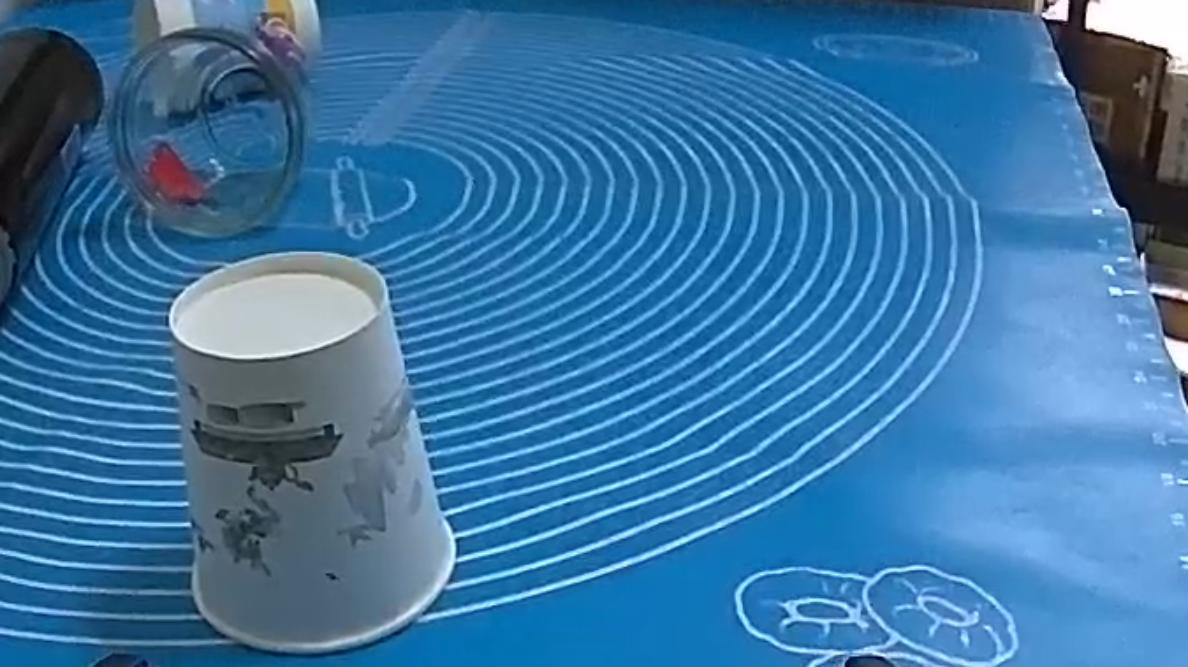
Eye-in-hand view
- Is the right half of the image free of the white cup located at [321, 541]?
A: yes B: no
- A
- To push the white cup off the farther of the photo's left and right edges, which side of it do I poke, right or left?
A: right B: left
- B
